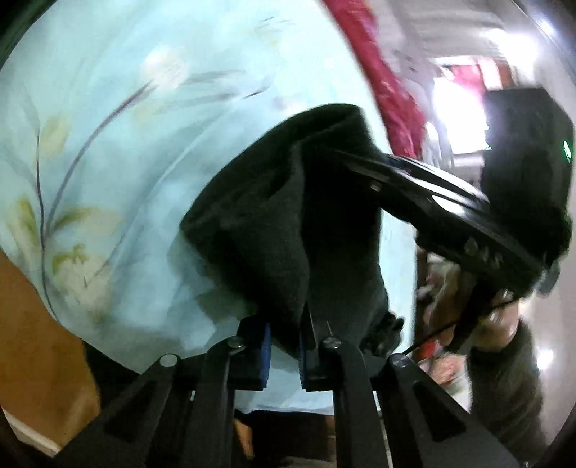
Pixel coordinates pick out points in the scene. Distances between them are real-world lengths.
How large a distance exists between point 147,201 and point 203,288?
0.211 ft

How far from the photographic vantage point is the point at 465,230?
0.261 feet

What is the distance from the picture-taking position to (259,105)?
0.185 meters

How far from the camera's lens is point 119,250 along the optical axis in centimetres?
9.4

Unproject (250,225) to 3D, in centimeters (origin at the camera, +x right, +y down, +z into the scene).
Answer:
(-1.6, -0.7, 10.2)

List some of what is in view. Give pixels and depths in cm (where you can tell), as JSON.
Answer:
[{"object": "light blue flowered bedsheet", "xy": [125, 143], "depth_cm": 9.1}, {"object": "black pants", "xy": [288, 216]}]

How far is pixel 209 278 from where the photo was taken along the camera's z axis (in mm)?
135

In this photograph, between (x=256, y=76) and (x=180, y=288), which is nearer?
(x=180, y=288)

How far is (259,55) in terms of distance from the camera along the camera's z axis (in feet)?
0.613

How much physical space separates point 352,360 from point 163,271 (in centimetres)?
10.8

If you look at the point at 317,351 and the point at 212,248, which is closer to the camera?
the point at 317,351

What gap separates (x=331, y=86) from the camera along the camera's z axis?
0.363 meters

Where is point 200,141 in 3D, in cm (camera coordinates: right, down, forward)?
(-5.7, -6.8, 13.3)

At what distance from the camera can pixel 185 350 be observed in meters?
0.121

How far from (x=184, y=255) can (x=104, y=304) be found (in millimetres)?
59

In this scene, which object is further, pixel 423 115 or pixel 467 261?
pixel 423 115

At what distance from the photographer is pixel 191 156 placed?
129 mm

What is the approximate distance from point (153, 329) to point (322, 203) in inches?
5.12
